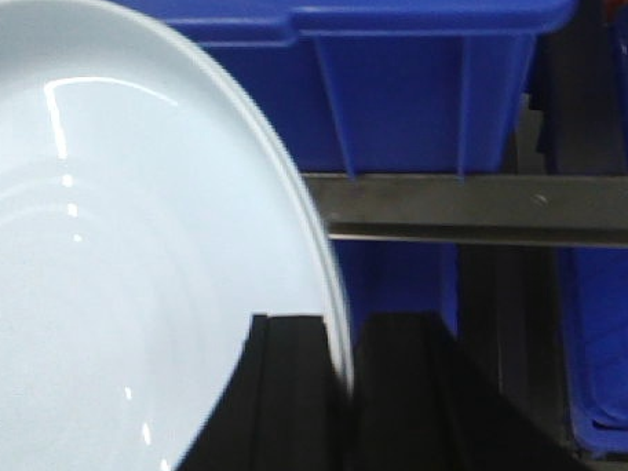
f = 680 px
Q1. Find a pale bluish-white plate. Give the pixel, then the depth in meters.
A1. (83, 283), 0.157 m

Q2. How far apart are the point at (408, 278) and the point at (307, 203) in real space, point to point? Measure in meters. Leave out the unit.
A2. 0.705

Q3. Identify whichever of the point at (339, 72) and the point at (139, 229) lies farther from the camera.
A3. point at (339, 72)

